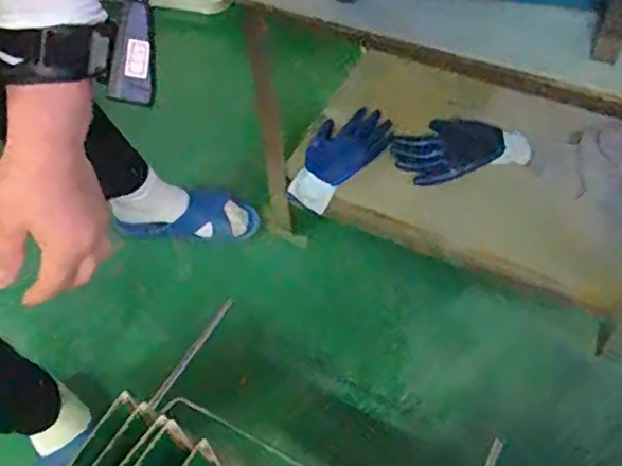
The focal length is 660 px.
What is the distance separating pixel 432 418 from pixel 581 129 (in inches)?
20.58

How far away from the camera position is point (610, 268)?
3.213 ft

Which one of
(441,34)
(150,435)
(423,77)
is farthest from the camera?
(423,77)

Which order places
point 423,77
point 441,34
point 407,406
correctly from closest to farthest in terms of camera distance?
point 441,34 < point 407,406 < point 423,77

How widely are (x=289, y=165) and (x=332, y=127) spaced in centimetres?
11.0

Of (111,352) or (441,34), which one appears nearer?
(441,34)

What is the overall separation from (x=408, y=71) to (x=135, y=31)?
762 millimetres

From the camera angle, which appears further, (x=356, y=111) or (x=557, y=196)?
(x=356, y=111)

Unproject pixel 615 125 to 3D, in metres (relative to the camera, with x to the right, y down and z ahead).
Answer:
(0.480, -0.170, 1.028)

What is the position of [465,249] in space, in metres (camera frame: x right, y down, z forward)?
(0.241, 0.026, 1.020)

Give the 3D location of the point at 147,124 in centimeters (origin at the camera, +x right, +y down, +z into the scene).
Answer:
(-29.8, -19.9, 120.1)

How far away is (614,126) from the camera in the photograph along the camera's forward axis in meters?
1.030

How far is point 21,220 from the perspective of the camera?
1.546 feet

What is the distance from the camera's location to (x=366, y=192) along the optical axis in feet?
3.508

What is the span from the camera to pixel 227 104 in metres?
1.201

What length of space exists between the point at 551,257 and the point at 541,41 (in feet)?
1.315

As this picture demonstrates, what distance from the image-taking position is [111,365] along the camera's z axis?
1109mm

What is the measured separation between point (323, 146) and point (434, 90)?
22.4 cm

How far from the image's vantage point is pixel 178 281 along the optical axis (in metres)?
1.161

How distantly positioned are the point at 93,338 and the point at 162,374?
0.439 feet

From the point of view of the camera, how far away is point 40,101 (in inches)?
17.04

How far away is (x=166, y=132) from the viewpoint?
1203 mm

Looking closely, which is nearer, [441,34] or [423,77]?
[441,34]
